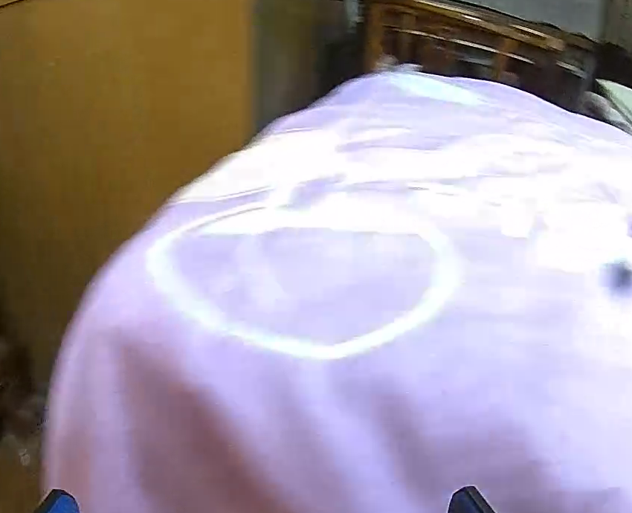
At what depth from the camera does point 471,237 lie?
0.27m

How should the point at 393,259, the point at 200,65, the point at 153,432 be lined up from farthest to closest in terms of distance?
the point at 200,65, the point at 393,259, the point at 153,432

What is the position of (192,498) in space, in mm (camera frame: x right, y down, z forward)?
(-64, 126, 210)

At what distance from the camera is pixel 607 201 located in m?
0.38

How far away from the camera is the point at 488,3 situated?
2813 millimetres

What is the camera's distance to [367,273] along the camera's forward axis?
23.1 centimetres

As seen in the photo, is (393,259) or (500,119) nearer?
(393,259)

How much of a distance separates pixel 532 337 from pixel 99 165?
0.48m

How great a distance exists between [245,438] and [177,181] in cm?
37.9

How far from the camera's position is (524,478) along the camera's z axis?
0.15 meters

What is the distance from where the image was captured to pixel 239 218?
26.6 cm

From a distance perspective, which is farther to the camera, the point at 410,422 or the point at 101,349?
the point at 101,349

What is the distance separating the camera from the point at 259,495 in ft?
0.58

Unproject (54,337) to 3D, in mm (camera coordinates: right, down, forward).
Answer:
(-414, 112, 634)

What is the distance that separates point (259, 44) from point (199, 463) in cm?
38.8

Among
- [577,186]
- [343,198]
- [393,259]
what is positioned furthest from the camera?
[577,186]

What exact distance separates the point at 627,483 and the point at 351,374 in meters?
0.14

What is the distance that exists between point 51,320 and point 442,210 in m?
0.59

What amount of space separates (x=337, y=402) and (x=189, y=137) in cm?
37.7

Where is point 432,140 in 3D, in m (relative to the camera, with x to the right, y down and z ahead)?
(0.108, -0.111, 0.411)

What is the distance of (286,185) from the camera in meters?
0.30

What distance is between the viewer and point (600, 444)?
0.16m

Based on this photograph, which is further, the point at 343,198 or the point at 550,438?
the point at 343,198
